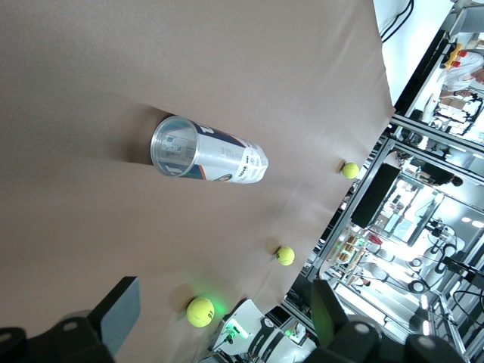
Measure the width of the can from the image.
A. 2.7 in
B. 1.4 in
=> A
